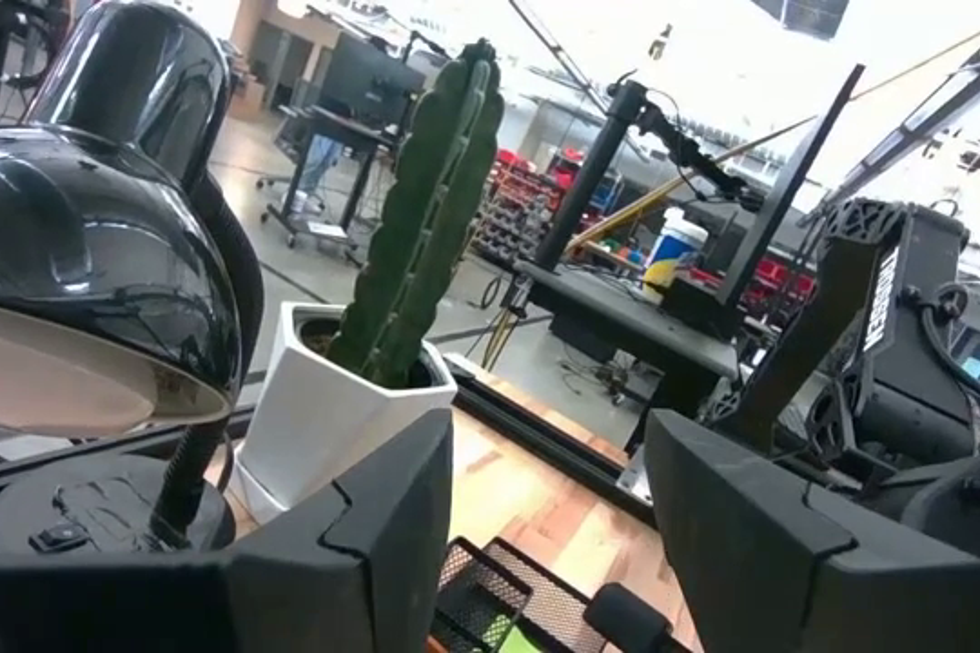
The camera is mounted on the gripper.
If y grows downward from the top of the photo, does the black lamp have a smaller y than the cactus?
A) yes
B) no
B
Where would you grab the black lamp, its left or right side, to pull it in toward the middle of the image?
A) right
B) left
A
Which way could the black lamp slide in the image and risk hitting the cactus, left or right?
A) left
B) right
B
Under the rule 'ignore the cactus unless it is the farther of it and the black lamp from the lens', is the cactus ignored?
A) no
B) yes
A
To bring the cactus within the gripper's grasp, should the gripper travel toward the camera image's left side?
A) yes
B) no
A
